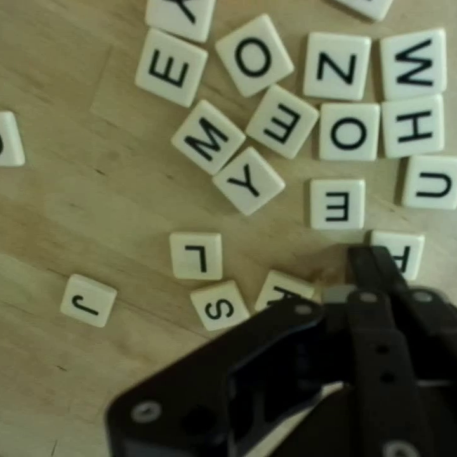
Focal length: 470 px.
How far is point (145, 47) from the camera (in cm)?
14.3
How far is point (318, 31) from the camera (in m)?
0.142
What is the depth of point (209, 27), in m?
0.142
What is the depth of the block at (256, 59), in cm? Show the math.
Actual size ≈ 1.9 cm
Edge pixels: (239, 28), (270, 84)
Size in pixels = √((270 − 239)² + (84 − 28)²) = 64 px
Depth = focal length × actual size ÷ size in pixels = 470 × 1.9 ÷ 64 = 14.0 cm
